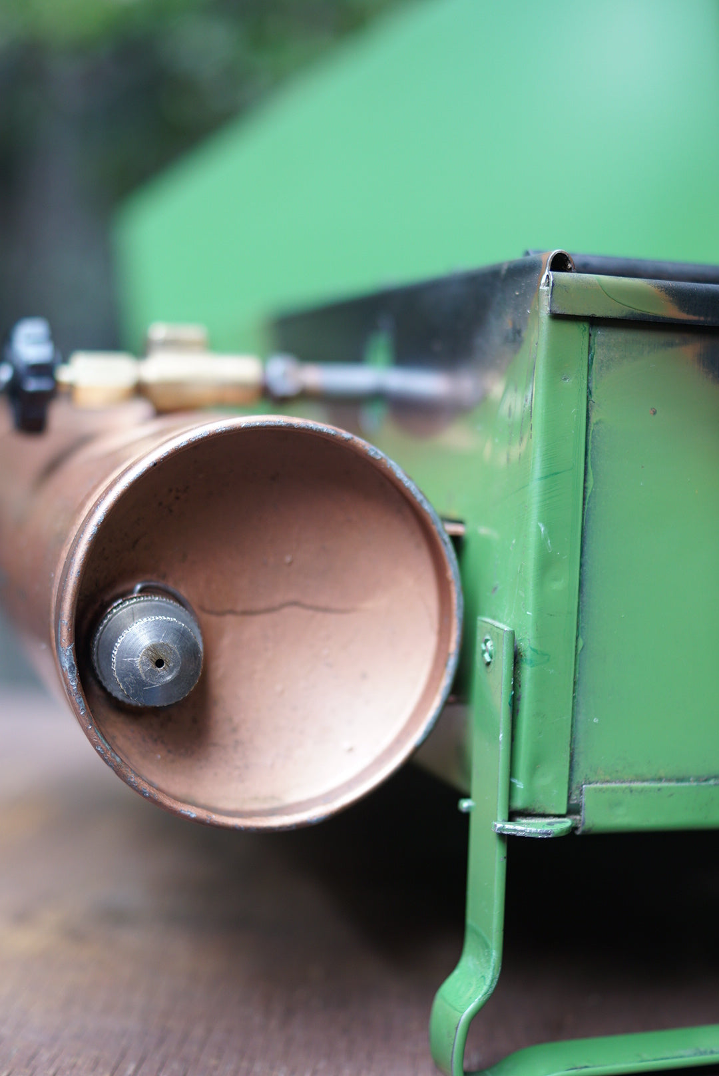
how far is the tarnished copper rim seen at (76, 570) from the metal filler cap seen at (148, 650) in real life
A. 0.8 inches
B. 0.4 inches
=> A
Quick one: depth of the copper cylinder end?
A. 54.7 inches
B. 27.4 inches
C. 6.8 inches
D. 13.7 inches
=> D
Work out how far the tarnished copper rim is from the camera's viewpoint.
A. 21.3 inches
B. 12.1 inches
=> B
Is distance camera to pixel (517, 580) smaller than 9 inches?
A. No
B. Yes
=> A
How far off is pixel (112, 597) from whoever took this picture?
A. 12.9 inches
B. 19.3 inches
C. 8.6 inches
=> A
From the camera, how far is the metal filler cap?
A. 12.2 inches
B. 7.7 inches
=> A
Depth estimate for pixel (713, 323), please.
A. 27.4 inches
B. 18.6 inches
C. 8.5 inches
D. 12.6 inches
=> D
